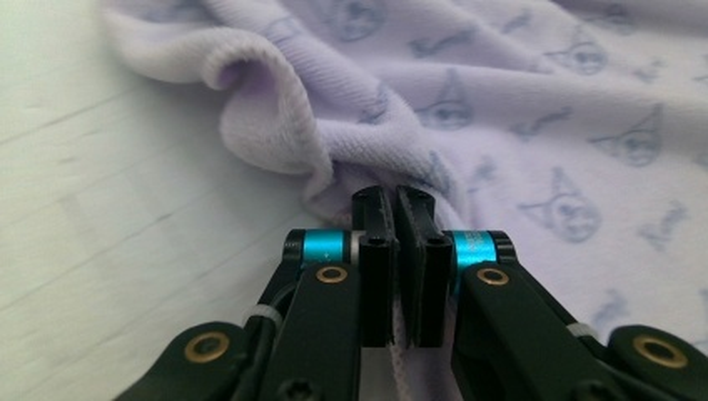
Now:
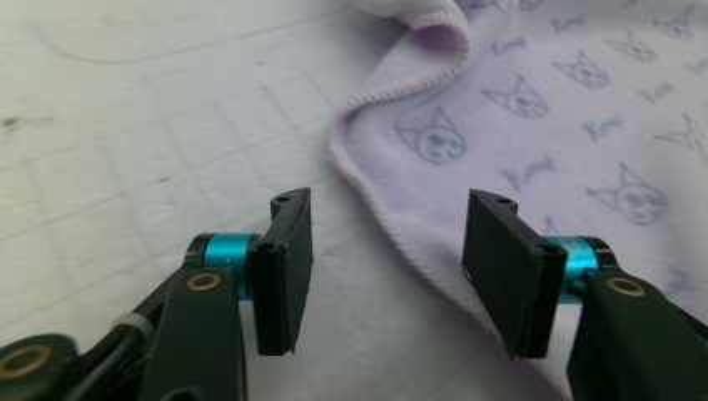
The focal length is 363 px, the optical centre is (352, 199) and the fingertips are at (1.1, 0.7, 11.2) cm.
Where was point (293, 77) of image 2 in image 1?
[113, 173]
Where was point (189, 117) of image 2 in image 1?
out of view
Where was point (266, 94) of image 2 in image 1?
[69, 208]
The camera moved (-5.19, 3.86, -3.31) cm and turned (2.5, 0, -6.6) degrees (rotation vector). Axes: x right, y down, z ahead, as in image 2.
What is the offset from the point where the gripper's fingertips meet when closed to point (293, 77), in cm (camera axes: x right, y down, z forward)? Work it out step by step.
Same point in image 1: (113, 173)
Lens distortion: small
Without the rotation = (113, 173) rotated by (-2.5, 0, 6.6) degrees = (118, 162)
Parallax in x = 118 − 293 = -175 px
Pixels from centre = 118 − 352 = -234 px
Depth = (focal length × move right − pixels from centre × move ahead) ÷ parallax = (363 × (-5.19) − (-234) × (-3.31)) ÷ (-175) = (-1883.97 − 774.54) ÷ (-175) = -2658.51 ÷ (-175) = 15.2 cm
Right of the camera = (x − centre x) × depth ÷ focal length = (293 − 352) × 15.2 ÷ 363 = -2.5 cm
Down from the camera = (y − centre y) × depth ÷ focal length = (77 − 199) × 15.2 ÷ 363 = -5.1 cm
Offset = (right, down, depth) − fingertips = (-2.5, -5.1, 15.2) − (1.1, 0.7, 11.2) = (-3.6, -5.8, 4.0) cm
Between the fingers? no
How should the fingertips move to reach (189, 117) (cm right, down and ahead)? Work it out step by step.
Same point in image 1: out of view, so can't triangulate
Depth ≈ 12.9 cm
Right of the camera = (x − centre x) × depth ÷ focal length = (189 − 352) × 12.9 ÷ 363 = -5.8 cm
Down from the camera = (y − centre y) × depth ÷ focal length = (117 − 199) × 12.9 ÷ 363 = -2.9 cm
Offset = (right, down, depth) − fingertips = (-5.8, -2.9, 12.9) − (1.1, 0.7, 11.2) = (-6.9, -3.6, 1.7) cm
Between the fingers? no
